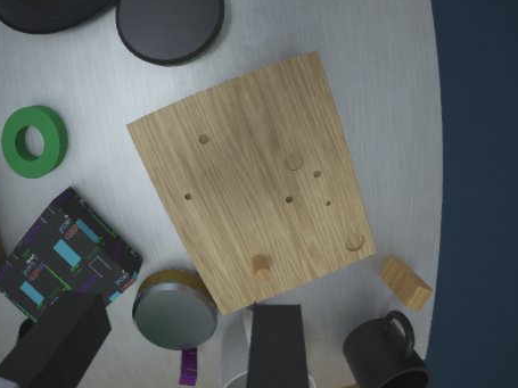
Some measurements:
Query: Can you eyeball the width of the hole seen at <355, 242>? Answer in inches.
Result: 0.7
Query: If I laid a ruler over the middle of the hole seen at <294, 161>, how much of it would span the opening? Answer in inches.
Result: 0.6
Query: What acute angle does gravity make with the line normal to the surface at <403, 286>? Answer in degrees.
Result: 90
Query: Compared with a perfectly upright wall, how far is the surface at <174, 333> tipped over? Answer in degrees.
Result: 90
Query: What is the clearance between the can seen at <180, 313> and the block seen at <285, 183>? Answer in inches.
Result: 0.3
